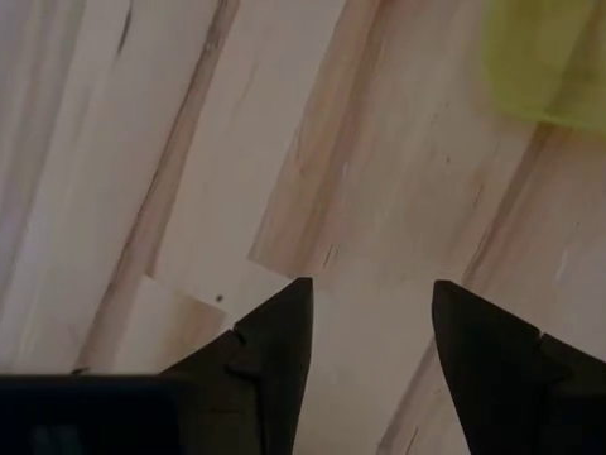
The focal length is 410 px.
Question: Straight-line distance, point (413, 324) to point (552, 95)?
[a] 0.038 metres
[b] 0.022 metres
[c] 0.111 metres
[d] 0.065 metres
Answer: c

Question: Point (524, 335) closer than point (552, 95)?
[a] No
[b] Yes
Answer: b

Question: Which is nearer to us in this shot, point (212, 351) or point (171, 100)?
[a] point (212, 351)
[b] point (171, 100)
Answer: a

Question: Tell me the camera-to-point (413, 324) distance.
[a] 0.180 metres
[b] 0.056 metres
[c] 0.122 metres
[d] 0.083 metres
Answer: a

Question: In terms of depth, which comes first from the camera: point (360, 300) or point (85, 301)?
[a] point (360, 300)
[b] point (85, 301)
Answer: a

